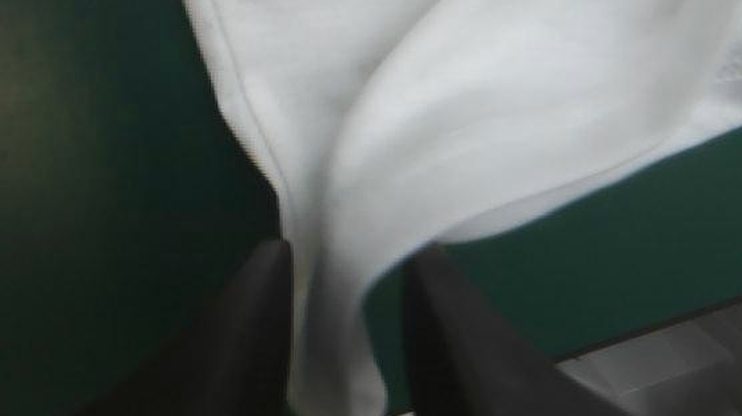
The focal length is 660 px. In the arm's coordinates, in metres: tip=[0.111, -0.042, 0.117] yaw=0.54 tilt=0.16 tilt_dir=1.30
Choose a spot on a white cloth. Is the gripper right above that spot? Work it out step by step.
White cloth: at (461, 26)
Spot straight below the gripper: (346, 253)
Error right in the picture ≈ 0.029 m
Error up in the picture ≈ 0.042 m
Picture right, in the arm's axes = (cos(yaw), sin(yaw)) = (cos(0.54), sin(0.54)) = (0.858, 0.514)
Picture up, in the arm's axes = (-sin(yaw), cos(yaw)) = (-0.514, 0.858)
Move = error right × picture right + error up × picture up = 0.029 × (0.858, 0.514) + 0.042 × (-0.514, 0.858) = (0.003, 0.051) m
Target = tip + move = (0.111, -0.042) + (0.003, 0.051) = (0.114, 0.009) m
Length of the move = √(0.003² + 0.051²) = 0.051 m
Lined up (within 0.02 m)? 0.051 ≥ 0.02, so no
